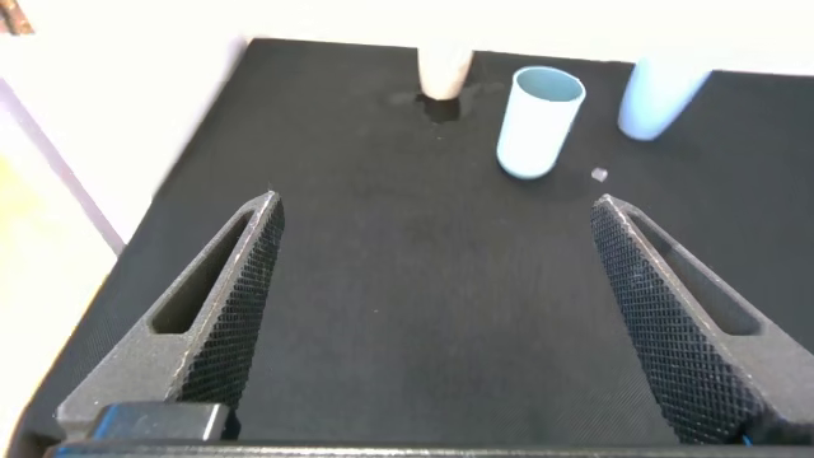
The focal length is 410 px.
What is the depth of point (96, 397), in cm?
6.4
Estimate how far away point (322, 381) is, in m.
0.301
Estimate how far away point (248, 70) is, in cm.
61.1
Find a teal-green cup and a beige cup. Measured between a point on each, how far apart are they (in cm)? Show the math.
Teal-green cup: at (539, 117), depth ≈ 39.3 cm
Beige cup: at (445, 70), depth ≈ 52.6 cm
Difference in the image plane ≈ 12.2 cm
Depth difference = 52.6 - 39.3 = 13.3 cm
Total distance = sqrt(difference in the image plane^2 + depth difference^2) = sqrt(12.2^2 + 13.3^2) = 18.0 cm
